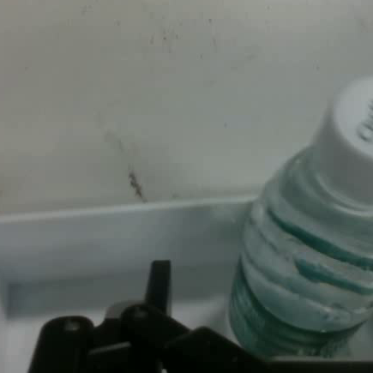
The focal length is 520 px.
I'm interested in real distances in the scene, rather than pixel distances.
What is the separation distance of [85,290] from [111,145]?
0.360 feet

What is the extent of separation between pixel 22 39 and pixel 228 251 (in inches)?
9.97

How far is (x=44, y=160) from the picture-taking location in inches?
14.30

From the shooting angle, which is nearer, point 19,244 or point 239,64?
point 19,244

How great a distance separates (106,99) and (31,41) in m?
0.088

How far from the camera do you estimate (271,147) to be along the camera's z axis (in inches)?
14.72

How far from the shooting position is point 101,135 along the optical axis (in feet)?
1.234

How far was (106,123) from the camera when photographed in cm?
38.2

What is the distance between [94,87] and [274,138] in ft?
0.472

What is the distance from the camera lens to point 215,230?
287mm

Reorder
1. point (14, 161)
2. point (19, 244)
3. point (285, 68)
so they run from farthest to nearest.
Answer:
1. point (285, 68)
2. point (14, 161)
3. point (19, 244)

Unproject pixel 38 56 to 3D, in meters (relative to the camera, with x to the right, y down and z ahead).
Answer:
(-0.117, -0.104, 0.417)

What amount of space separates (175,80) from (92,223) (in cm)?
17.8

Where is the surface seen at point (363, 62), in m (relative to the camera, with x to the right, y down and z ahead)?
(0.144, -0.102, 0.422)

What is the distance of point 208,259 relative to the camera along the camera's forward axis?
1.030ft

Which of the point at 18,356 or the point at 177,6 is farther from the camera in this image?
the point at 177,6

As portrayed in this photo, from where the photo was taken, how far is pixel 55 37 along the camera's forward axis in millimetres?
430

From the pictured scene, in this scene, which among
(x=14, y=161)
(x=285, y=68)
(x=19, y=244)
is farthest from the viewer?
(x=285, y=68)

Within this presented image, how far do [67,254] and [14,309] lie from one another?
0.048m

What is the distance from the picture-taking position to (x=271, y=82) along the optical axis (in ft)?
1.340

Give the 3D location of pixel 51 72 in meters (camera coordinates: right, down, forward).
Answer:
(-0.105, -0.089, 0.409)

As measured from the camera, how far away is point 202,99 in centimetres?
39.8

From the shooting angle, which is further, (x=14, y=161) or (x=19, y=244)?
(x=14, y=161)
